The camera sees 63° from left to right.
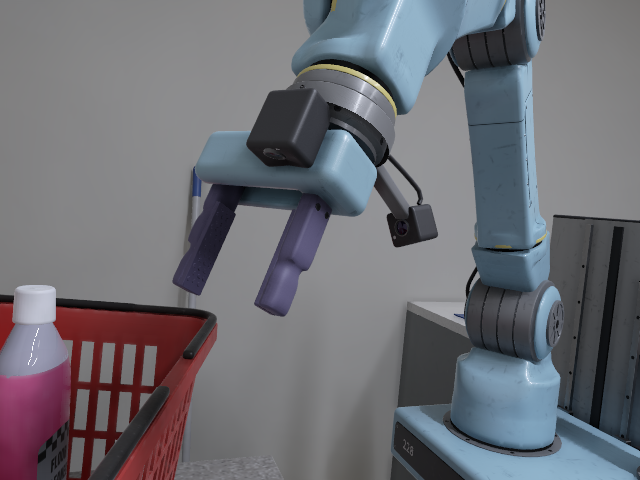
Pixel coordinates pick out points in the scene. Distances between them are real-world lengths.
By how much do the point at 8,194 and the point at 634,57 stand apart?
2.342m

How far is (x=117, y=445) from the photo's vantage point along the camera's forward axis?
0.926ft

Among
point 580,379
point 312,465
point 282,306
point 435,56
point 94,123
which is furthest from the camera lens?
point 312,465

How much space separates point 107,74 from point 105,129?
0.515ft

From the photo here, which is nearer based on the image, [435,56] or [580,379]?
[435,56]

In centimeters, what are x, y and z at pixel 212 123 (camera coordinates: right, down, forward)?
(-33.3, -36.0, 162.6)

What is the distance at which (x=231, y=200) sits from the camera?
1.062ft

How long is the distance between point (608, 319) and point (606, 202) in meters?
1.567

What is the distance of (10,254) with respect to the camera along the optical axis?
1480 millimetres

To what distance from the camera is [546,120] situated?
2035mm

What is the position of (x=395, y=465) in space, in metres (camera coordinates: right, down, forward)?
(0.277, 0.827, 1.928)

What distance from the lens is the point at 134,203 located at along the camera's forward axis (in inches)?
61.98

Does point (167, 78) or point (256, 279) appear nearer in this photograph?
point (167, 78)

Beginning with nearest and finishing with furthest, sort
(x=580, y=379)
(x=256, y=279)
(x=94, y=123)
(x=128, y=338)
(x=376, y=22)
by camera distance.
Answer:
(x=376, y=22)
(x=128, y=338)
(x=580, y=379)
(x=94, y=123)
(x=256, y=279)

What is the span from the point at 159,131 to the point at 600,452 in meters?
1.365

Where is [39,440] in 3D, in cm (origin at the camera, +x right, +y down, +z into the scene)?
(-24.2, 17.3, 45.3)

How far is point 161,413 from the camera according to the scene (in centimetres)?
34.9

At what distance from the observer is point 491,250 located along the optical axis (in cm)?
70.6

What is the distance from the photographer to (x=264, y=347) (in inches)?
68.97

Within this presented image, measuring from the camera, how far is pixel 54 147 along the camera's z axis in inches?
58.66

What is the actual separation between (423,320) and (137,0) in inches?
52.76

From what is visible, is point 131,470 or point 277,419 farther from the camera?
point 277,419

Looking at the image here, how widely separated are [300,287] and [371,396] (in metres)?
0.496
